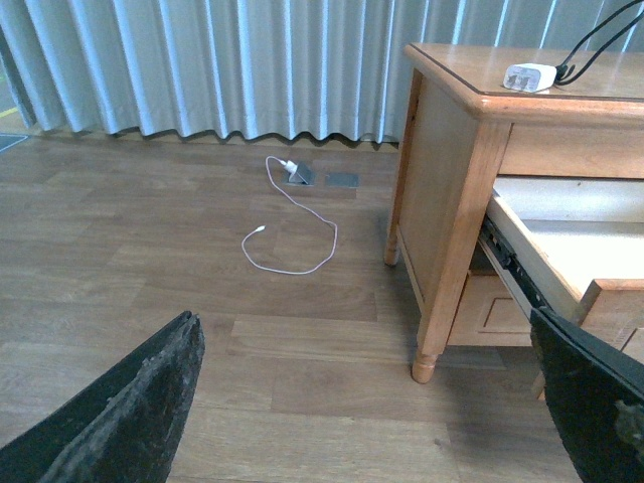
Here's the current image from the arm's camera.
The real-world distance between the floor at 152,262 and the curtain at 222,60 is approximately 94.9 centimetres.
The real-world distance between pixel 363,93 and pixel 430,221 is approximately 119.1 centimetres.
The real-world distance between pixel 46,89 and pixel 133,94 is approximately 38.2 centimetres.
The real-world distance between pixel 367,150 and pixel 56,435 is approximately 172.9 centimetres.
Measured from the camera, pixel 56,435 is 6.2 centimetres away.
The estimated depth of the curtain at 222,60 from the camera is 156.9 centimetres.
